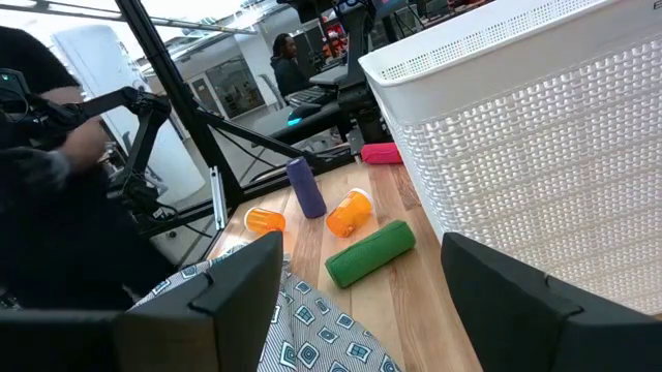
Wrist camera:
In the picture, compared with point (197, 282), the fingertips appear higher.
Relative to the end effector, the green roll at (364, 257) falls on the right.
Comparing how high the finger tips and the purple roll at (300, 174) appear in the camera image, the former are lower.
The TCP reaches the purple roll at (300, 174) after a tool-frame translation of 6.3 cm left, 11.6 cm down and 42.9 cm forward.
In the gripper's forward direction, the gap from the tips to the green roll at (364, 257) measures 23.6 cm.
